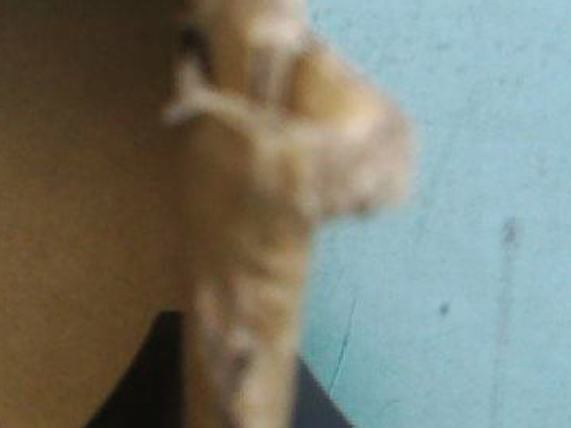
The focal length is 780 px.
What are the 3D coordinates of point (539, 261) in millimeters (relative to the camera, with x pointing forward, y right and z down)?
(299, 91, 17)

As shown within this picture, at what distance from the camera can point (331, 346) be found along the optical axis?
292 mm

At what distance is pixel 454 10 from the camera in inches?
12.38

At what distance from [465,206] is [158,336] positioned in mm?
211

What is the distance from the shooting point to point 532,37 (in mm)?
313

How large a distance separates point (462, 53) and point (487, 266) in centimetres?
8.3

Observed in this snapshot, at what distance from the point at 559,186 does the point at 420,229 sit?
0.175 feet

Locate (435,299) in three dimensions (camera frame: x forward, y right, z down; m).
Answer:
(0.296, 0.054, 0.031)

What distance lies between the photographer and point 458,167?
0.997ft

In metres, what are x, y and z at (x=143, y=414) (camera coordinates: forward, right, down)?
(0.088, -0.016, 0.022)

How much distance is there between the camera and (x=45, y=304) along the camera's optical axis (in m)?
0.165

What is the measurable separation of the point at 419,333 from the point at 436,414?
0.028 meters

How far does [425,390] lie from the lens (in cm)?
29.0

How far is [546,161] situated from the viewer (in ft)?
1.001

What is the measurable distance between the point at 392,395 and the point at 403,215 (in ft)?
0.213

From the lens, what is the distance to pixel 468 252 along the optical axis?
11.76 inches

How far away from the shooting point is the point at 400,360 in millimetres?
292

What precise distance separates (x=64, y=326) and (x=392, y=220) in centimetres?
16.1
